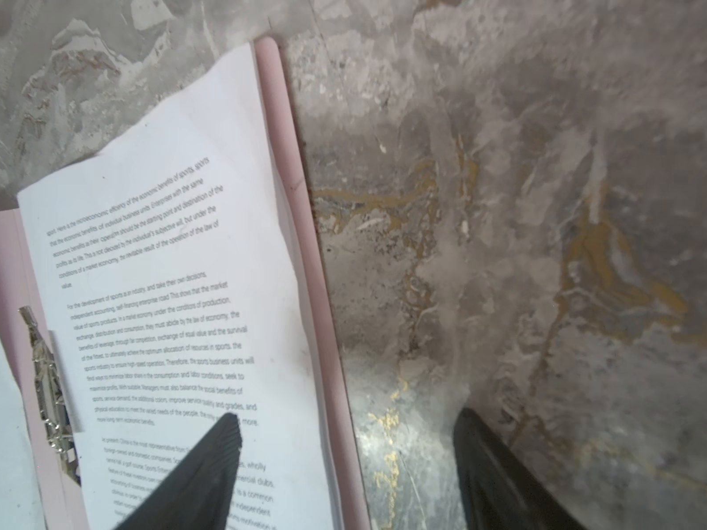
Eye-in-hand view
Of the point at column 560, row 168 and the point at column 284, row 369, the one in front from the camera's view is the point at column 560, row 168.
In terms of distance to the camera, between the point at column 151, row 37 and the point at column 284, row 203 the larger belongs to the point at column 151, row 37.
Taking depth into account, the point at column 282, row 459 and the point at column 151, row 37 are 0.20 meters apart.
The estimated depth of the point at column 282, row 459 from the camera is 0.13 meters.
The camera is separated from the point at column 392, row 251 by 0.10 meters.
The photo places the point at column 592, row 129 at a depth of 0.08 meters.
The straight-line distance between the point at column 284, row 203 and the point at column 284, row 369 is 0.07 meters.
